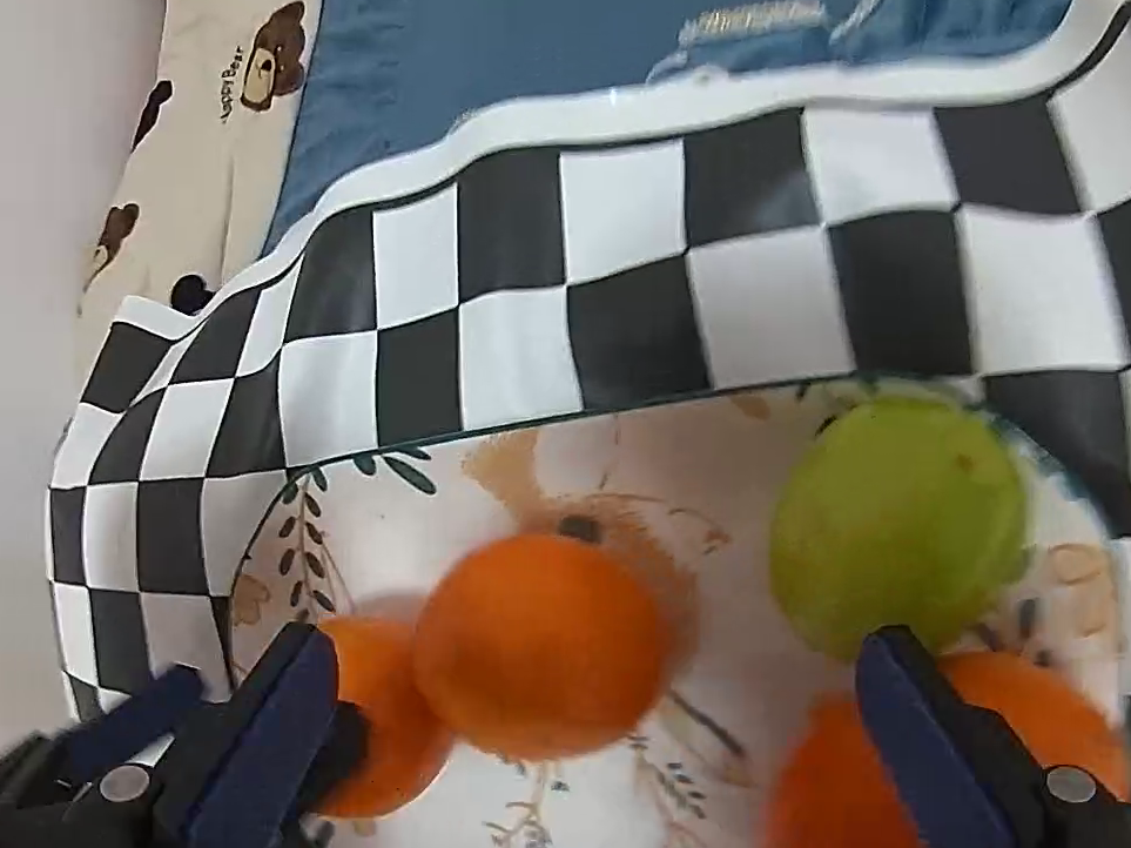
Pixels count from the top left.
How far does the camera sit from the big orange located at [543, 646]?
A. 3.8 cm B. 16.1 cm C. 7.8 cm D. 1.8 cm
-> B. 16.1 cm
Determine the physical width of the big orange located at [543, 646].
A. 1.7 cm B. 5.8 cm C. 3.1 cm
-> B. 5.8 cm
